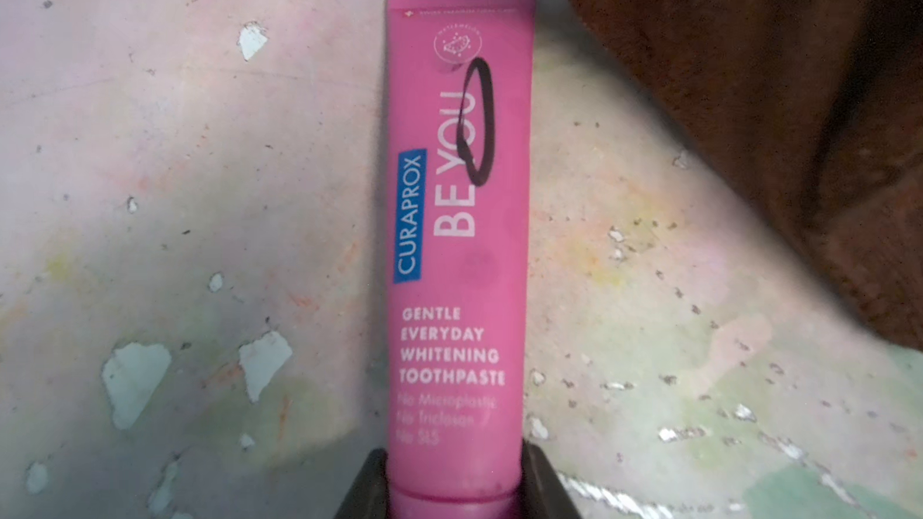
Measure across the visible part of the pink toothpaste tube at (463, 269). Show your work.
Physical size ≈ 3.3 cm
Endpoints: (389, 269), (526, 270)
Size in the image = √((526 − 389)² + (270 − 269)²) = 137 px
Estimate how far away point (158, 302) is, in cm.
10.9
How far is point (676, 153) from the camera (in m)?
0.11
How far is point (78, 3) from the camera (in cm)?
13.0
